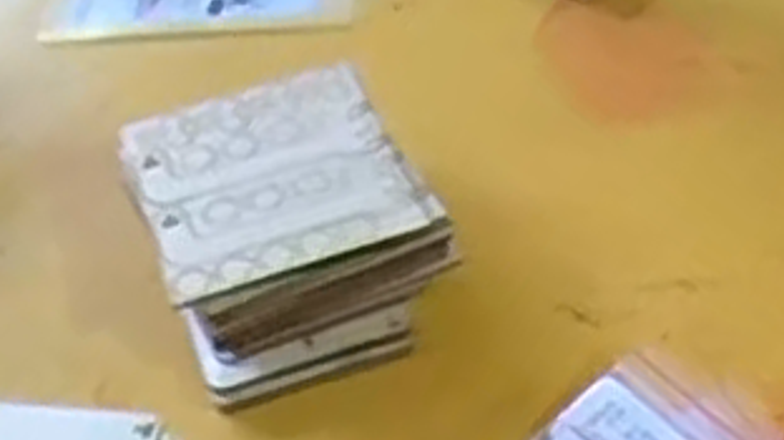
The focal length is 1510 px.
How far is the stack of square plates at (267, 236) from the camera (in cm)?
55.4
